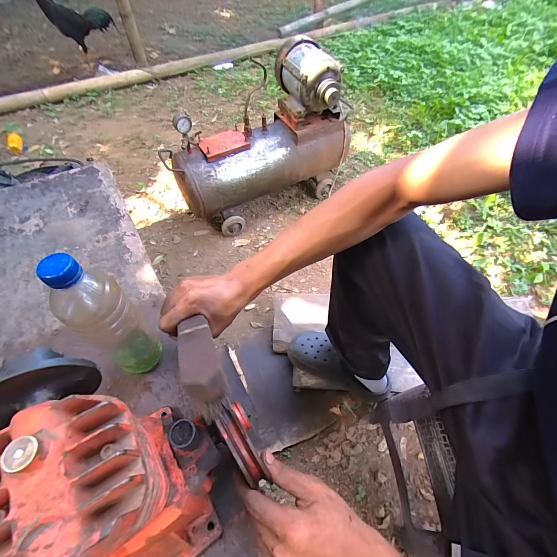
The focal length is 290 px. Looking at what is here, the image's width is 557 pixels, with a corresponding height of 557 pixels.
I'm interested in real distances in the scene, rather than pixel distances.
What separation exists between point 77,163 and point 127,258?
116.0 cm

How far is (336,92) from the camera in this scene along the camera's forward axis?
0.903 m

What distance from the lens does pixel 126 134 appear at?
1.555 metres

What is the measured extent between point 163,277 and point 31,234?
0.477 m

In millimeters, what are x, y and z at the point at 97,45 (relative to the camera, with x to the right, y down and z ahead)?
(-1298, -1672, 2077)

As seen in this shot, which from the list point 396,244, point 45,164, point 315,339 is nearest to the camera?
point 396,244

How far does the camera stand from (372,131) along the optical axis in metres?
1.552

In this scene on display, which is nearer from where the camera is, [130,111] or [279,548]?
[279,548]

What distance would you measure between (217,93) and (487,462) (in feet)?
7.055

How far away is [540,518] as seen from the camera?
0.319 meters

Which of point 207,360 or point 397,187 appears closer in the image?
point 207,360

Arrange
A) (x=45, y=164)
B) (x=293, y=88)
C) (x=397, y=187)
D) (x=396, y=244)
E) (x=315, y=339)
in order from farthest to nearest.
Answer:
(x=45, y=164), (x=293, y=88), (x=315, y=339), (x=396, y=244), (x=397, y=187)

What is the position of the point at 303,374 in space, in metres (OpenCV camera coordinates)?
(0.068, 0.263, 0.792)

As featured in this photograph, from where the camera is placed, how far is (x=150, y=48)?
2054mm

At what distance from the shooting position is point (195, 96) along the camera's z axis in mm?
1790

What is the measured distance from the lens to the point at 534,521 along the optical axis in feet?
1.044

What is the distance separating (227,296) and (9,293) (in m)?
0.435

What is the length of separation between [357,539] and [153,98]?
7.046ft

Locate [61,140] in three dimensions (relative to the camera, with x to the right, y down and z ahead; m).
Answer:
(-1.108, -0.702, 1.476)

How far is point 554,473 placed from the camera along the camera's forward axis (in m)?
0.321

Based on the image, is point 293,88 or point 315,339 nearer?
point 315,339

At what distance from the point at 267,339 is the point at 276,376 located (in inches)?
4.47

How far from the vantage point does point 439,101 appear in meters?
1.553
